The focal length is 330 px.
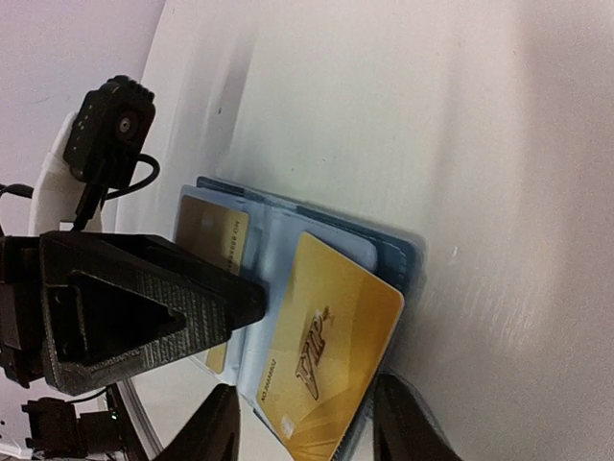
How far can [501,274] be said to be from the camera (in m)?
0.08

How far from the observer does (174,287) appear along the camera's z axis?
0.10m

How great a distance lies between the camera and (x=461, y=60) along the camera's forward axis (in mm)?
84

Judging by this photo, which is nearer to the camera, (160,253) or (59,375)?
(59,375)

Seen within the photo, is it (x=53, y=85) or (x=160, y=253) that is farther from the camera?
(x=53, y=85)

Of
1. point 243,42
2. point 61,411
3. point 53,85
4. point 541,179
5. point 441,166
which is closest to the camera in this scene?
point 541,179

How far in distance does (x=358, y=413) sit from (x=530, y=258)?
2.87 inches

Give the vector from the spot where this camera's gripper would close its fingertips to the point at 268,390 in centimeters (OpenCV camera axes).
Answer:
(-1.3, 1.7, 3.8)

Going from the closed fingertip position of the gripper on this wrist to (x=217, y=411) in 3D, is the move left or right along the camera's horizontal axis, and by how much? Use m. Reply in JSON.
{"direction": "left", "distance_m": 0.020}

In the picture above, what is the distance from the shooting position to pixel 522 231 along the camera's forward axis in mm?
72

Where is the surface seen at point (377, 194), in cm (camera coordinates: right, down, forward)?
(2.6, -1.2, 10.8)

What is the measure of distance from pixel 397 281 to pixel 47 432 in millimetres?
455

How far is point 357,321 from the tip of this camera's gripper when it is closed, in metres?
0.03

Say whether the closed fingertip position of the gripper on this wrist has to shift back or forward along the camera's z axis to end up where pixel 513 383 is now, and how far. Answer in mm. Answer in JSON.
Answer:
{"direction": "back", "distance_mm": 25}

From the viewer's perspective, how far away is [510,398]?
69mm

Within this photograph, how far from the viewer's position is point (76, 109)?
0.41m

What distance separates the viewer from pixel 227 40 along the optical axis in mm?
210

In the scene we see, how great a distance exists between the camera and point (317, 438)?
108 mm

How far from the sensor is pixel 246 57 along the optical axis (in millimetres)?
184

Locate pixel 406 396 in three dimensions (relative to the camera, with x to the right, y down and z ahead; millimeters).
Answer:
(29, 46, 81)

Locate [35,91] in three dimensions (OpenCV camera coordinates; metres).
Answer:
(-0.406, -0.214, 0.360)

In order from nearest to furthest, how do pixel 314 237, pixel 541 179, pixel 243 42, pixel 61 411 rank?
pixel 541 179 < pixel 314 237 < pixel 243 42 < pixel 61 411

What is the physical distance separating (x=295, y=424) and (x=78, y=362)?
0.09 metres

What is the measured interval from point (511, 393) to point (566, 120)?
0.07 m

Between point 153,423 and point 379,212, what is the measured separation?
1.202 ft

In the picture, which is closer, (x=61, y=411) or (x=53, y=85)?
(x=61, y=411)

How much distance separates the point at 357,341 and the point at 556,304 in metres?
0.06
